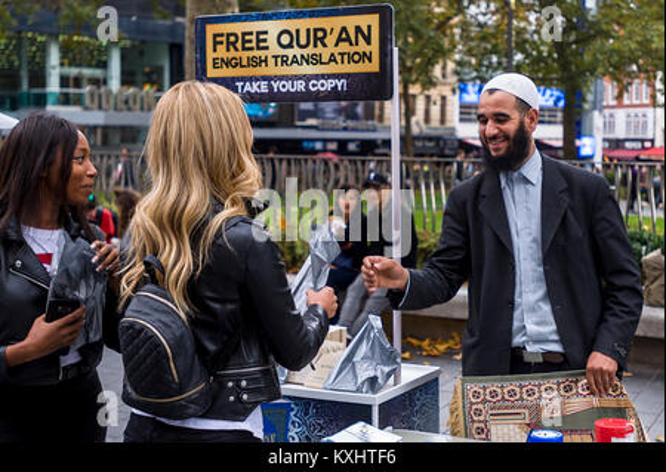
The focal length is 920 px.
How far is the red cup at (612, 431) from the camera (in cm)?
279.7
